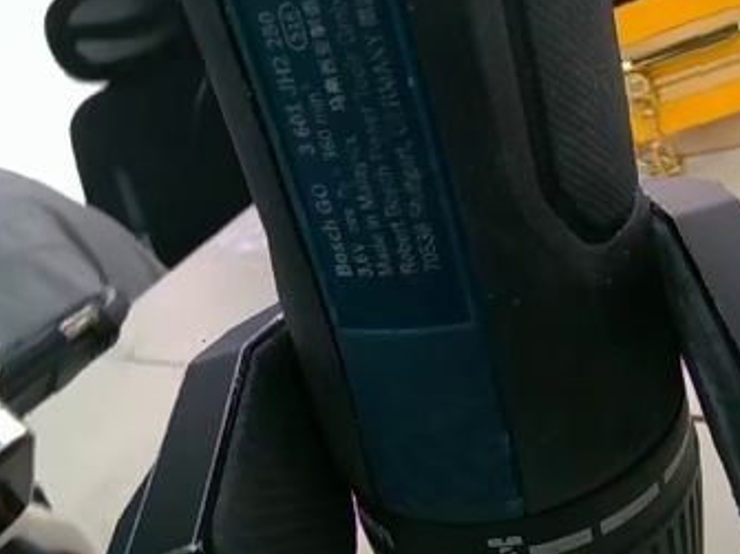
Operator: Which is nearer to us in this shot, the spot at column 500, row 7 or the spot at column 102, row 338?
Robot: Checking the spot at column 500, row 7 against the spot at column 102, row 338, the one with less depth is the spot at column 500, row 7.
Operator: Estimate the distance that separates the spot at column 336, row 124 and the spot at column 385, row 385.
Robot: Straight-line distance, the spot at column 336, row 124 to the spot at column 385, row 385: 23 mm.
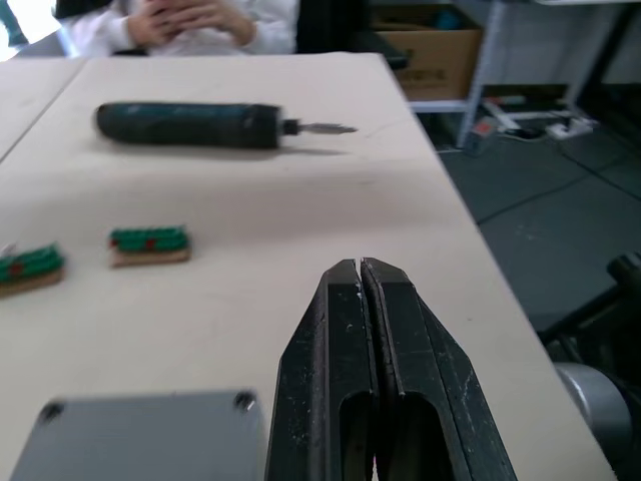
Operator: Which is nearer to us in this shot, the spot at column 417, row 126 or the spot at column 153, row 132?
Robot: Checking the spot at column 417, row 126 against the spot at column 153, row 132, the one with less depth is the spot at column 153, row 132.
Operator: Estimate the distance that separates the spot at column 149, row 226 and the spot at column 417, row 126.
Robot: Straight-line distance, the spot at column 149, row 226 to the spot at column 417, row 126: 280 mm.
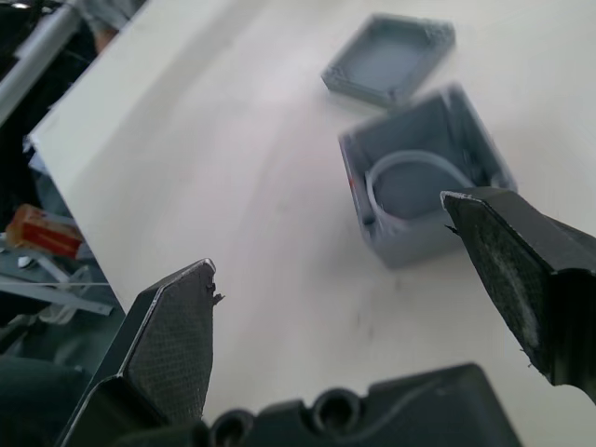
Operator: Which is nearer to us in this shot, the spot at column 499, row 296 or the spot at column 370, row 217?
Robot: Checking the spot at column 499, row 296 against the spot at column 370, row 217, the one with less depth is the spot at column 499, row 296.
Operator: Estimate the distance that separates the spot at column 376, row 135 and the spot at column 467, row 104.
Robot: Straight-line distance, the spot at column 376, row 135 to the spot at column 467, row 104: 46 mm.
